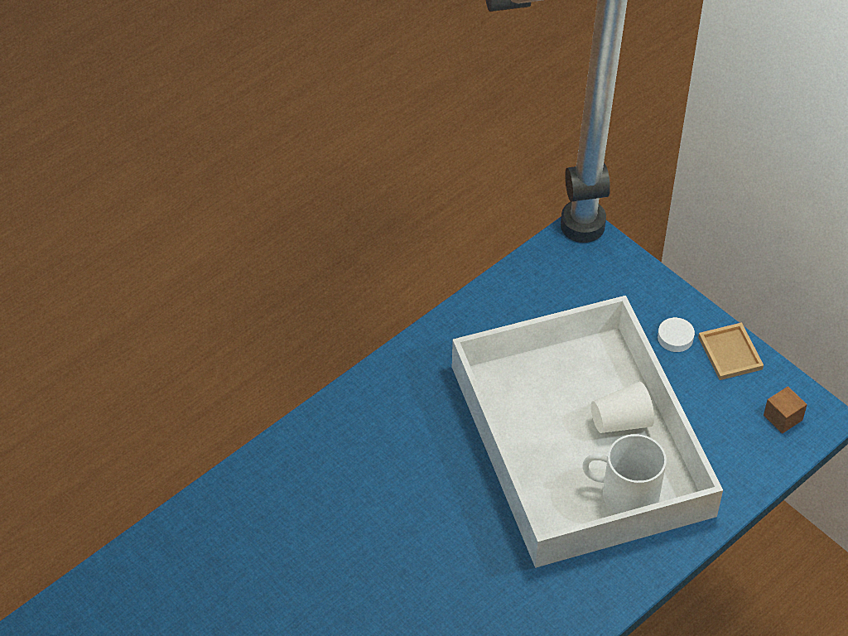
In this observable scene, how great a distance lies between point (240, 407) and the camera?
4.12m

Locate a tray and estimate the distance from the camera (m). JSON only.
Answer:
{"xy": [730, 351], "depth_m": 3.196}

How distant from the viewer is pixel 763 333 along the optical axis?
3.71 meters

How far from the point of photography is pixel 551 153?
4.58m

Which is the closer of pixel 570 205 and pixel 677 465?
pixel 677 465

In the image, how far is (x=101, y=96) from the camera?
15.387 feet

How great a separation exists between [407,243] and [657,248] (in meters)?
0.57

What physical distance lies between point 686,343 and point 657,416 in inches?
5.88

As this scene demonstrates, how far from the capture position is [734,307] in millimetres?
3732

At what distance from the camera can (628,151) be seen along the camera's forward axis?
15.056 feet

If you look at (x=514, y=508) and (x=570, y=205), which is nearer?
(x=514, y=508)

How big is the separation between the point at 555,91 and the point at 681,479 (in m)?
1.86

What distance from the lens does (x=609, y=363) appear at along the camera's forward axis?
3.18 metres

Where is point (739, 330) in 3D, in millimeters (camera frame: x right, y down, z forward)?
(527, 20, 3221)

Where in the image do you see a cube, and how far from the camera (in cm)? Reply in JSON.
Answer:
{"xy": [785, 409], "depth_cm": 307.2}

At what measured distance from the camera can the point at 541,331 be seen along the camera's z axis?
316.2cm

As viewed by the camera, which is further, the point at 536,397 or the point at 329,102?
the point at 329,102

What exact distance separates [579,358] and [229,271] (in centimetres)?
136.8

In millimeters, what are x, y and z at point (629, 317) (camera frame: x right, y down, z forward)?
(336, -1, 3152)
